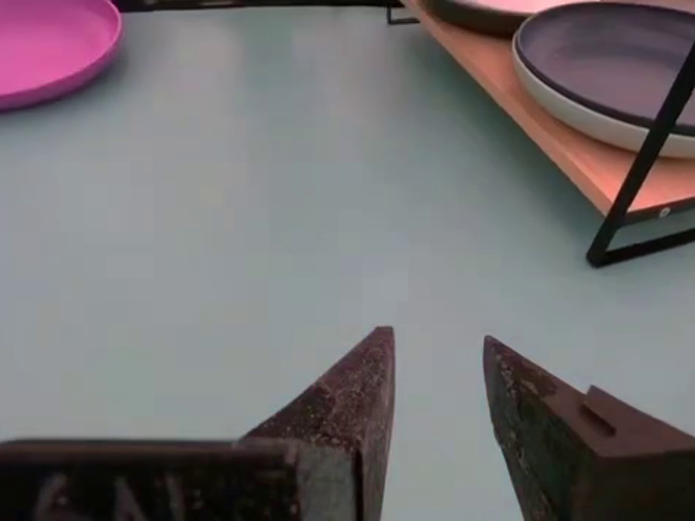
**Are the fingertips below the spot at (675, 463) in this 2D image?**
no

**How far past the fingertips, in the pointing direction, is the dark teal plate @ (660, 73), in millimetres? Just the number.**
296

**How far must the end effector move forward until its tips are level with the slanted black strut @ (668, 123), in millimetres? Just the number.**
151

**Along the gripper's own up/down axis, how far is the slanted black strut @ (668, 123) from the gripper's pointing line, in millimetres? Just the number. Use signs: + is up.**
39

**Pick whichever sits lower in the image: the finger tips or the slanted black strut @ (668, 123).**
the finger tips

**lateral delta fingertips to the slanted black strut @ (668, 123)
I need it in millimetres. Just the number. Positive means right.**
131

